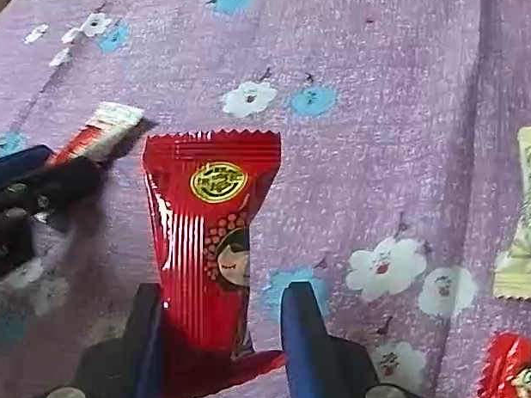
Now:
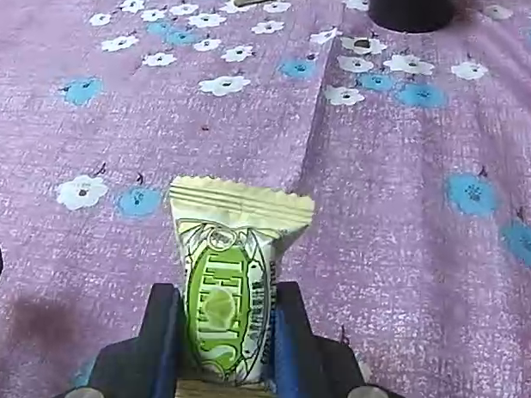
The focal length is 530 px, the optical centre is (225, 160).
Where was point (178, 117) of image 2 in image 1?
[339, 13]
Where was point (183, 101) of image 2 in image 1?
out of view
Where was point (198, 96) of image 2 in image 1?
out of view
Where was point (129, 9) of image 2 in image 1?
out of view
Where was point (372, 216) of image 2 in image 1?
out of view
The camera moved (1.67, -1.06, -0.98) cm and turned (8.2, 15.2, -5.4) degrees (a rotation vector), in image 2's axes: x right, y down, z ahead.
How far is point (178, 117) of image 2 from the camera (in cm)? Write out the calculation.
Same point in image 1: (339, 13)
Lens distortion: too large to triangulate
Depth ≈ 27.6 cm
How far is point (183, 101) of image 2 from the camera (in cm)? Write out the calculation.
Same point in image 1: out of view, so can't triangulate
Depth ≈ 28.6 cm
